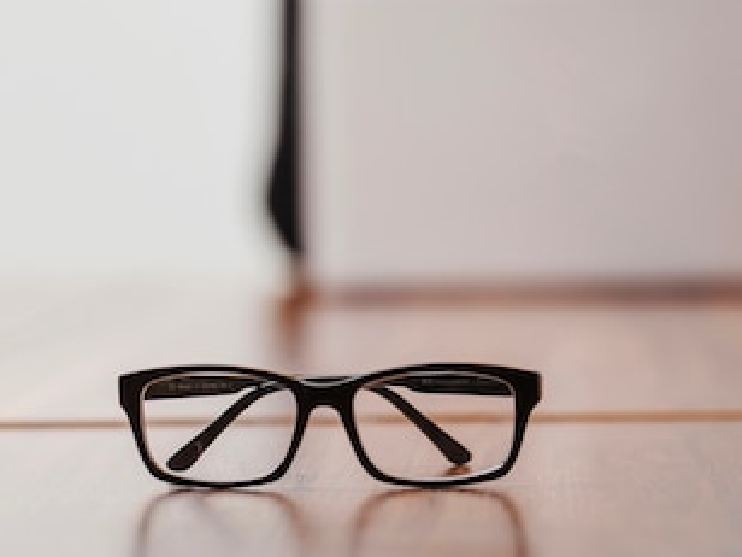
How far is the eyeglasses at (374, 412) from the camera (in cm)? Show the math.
Opposite edges: (119, 404), (538, 404)
True span ≈ 17.6 cm
Apparent span = 538 - 119 = 419 px
Focal length ≈ 1800 px
Distance = focal length · true span / apparent span = 1800 · 17.6 / 419 = 75.6 cm
